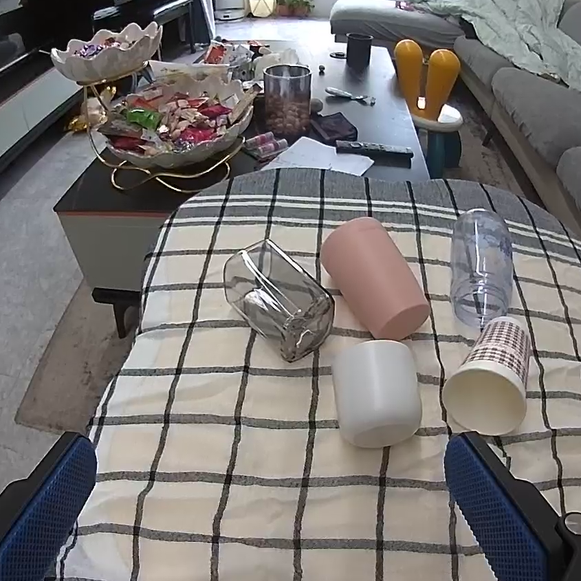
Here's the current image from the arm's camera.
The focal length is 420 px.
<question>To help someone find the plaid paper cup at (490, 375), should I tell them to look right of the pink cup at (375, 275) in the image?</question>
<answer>yes</answer>
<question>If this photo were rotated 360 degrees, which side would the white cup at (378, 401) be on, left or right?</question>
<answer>right</answer>
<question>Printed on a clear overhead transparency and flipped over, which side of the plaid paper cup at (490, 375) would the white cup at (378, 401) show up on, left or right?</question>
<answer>right</answer>
